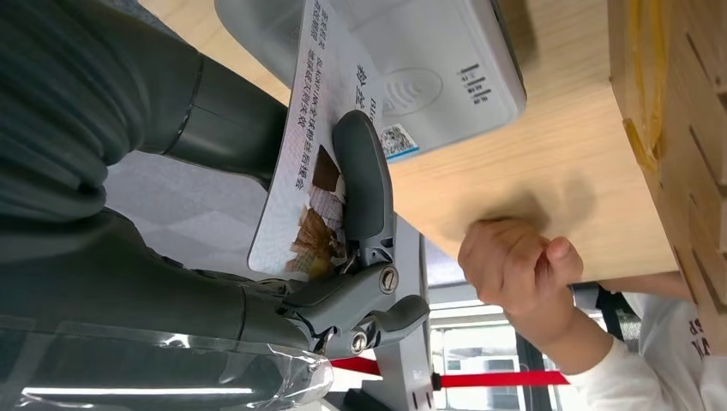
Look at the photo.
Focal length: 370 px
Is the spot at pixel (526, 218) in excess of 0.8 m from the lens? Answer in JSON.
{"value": false}
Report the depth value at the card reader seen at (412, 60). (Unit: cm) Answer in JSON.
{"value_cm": 14.5}
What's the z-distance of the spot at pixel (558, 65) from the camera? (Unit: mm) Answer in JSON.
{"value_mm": 183}
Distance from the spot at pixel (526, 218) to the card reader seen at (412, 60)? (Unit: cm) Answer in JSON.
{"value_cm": 24.7}
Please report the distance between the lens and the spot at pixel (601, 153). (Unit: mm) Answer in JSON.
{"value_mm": 249}
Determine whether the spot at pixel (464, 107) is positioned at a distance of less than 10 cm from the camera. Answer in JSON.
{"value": false}
